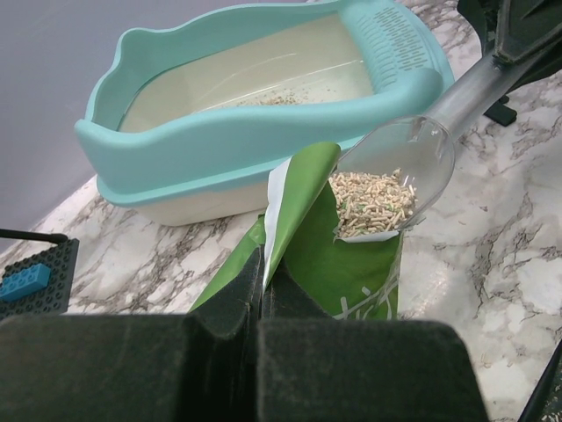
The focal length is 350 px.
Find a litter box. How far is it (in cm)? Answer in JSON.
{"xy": [204, 103], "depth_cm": 64.9}
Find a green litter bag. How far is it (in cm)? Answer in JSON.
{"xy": [349, 274], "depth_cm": 17.6}
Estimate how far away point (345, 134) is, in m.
0.363
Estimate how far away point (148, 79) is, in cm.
59.1
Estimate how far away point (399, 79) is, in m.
0.385
